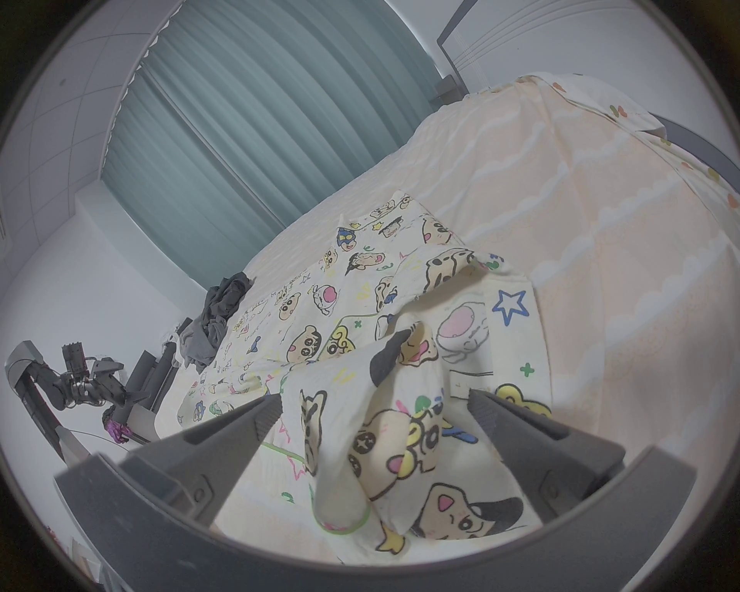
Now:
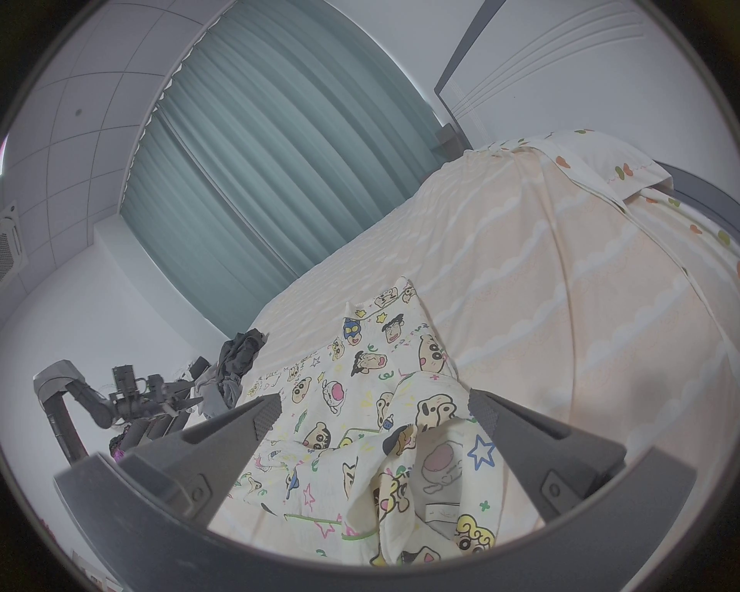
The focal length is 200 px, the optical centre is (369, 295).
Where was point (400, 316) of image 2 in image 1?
[398, 218]
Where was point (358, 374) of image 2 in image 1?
[353, 271]
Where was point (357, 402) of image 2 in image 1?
[353, 295]
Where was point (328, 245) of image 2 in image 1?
[318, 194]
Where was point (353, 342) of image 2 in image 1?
[347, 248]
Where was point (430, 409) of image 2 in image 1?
[443, 260]
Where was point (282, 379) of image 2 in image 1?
[269, 305]
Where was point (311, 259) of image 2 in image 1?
[300, 209]
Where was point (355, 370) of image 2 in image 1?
[350, 268]
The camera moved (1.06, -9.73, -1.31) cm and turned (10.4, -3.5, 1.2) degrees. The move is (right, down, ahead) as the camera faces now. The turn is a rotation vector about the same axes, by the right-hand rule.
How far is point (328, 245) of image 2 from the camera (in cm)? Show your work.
In image 1: (318, 194)
Lens distortion: too large to triangulate
Depth by eye ≈ 164.7 cm
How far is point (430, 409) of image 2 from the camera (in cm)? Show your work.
In image 1: (443, 260)
Lens distortion: too large to triangulate
Depth by eye ≈ 15.1 cm
